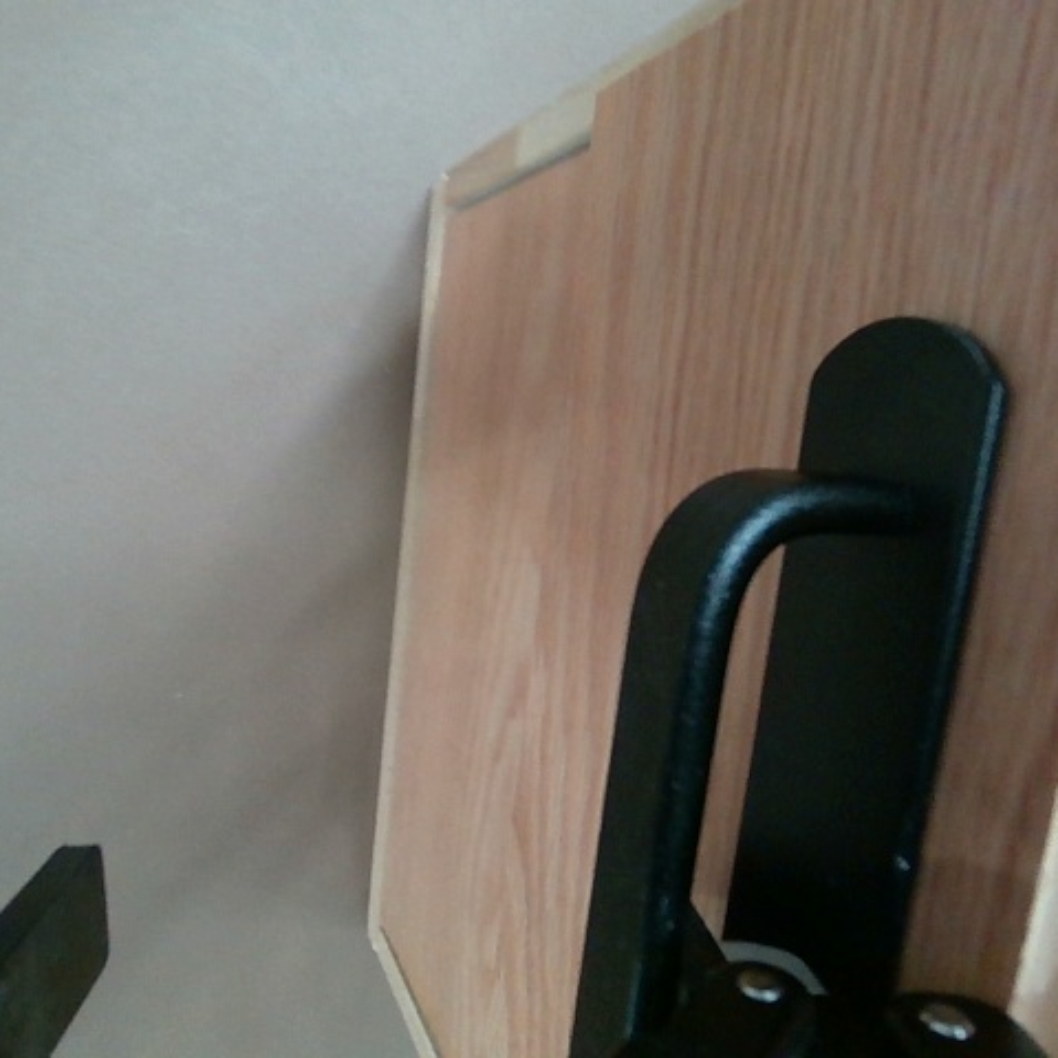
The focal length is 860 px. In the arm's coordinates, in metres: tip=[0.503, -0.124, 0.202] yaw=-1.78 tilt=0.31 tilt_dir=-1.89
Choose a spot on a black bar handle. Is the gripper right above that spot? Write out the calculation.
Black bar handle: at (695, 726)
Where the gripper would land: (242, 596)
Gap right in the image: about 0.025 m
Gap up in the image: about 0.043 m, ignoring height (the point only appears below the landing spot because of the viewpoint)
Image right, in the arm's axes = (cos(yaw), sin(yaw)) = (cos(-1.78), sin(-1.78)) = (-0.208, -0.978)
Image up, in the arm's axes = (-sin(yaw), cos(yaw)) = (0.978, -0.208)
Move = gap right * image right + gap up * image up = 0.025 * (-0.208, -0.978) + 0.043 * (0.978, -0.208) = (0.037, -0.033) m
New position = tip + move = (0.503, -0.124) + (0.037, -0.033) = (0.540, -0.157) m
Distance to move = sqrt(0.037^2 + (-0.033)^2) = 0.050 m
Lined up (within 0.02 m)? 0.050 >= 0.02, so no
